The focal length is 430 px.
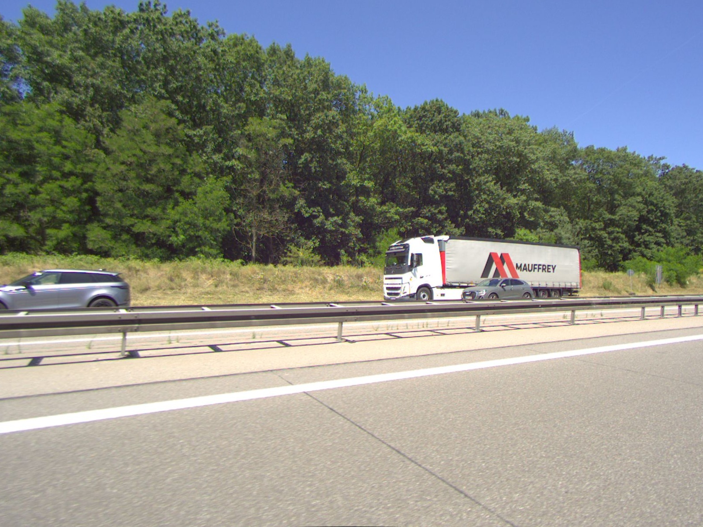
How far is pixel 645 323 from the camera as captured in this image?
11985 millimetres

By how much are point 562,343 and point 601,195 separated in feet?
248

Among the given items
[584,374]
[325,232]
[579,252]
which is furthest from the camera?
[325,232]

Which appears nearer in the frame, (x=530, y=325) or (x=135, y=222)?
(x=530, y=325)

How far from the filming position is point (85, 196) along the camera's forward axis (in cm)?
3347

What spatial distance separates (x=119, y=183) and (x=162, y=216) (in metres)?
3.63

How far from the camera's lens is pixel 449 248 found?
86.2 feet

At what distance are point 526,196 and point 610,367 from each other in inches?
2312

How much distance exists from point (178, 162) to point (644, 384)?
36243 mm

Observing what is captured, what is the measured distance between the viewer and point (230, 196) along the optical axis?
139 feet

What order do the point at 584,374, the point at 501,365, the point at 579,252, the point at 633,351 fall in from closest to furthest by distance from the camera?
the point at 584,374
the point at 501,365
the point at 633,351
the point at 579,252

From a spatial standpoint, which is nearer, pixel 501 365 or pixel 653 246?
pixel 501 365

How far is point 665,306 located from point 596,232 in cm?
6109

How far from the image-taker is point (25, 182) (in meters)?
30.6

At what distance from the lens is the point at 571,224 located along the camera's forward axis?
6632cm

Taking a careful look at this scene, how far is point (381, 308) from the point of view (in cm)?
915

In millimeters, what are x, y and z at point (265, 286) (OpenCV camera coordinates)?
(-5853, 1498, 29264)

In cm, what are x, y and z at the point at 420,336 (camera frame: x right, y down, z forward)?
(147, 149, 924)

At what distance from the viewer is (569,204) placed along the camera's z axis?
2930 inches

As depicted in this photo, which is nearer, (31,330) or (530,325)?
(31,330)

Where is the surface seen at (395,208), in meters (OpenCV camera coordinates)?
(5.41, -6.46, 53.30)

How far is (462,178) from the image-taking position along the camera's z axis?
187 feet

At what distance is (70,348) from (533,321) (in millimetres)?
11112
